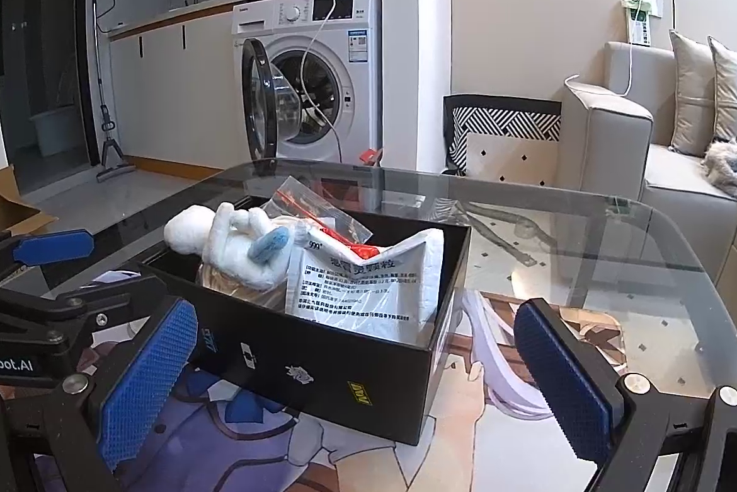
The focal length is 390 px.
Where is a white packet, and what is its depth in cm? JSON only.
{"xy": [385, 296], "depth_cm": 18.6}
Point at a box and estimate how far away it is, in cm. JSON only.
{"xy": [370, 385], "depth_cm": 16.1}
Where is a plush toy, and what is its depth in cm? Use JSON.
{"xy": [244, 245], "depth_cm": 20.1}
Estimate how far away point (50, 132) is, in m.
2.277
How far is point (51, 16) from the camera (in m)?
1.700
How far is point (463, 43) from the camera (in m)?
1.591
